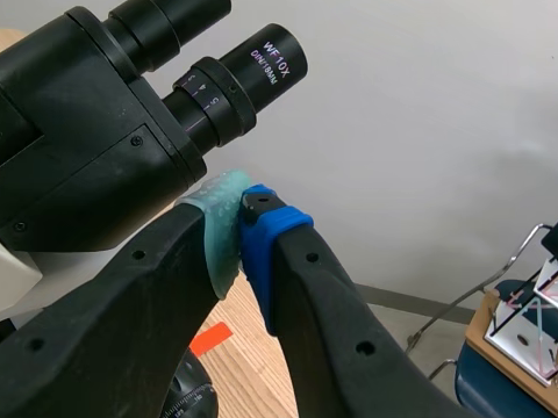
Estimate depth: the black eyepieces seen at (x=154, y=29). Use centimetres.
17.8 cm
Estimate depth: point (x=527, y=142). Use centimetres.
110.5 cm
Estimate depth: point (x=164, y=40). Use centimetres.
18.2 cm
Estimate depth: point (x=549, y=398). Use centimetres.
94.5 cm
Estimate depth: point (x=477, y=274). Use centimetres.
143.9 cm
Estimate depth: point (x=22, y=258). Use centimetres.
16.0 cm
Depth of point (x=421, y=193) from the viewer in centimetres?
125.7 cm
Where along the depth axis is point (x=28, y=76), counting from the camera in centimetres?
14.7 cm
